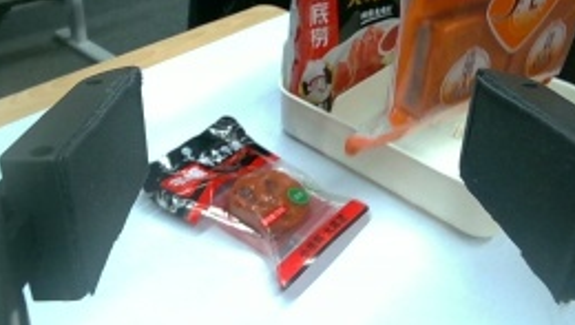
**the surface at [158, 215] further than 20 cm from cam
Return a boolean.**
true

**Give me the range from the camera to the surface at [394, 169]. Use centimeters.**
approx. 38.4 cm

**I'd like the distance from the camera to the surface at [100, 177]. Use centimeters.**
approx. 8.4 cm

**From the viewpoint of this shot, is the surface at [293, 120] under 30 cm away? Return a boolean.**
false

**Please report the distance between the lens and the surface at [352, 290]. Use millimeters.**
approx. 331 mm

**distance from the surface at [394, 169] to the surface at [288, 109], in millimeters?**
approx. 110 mm

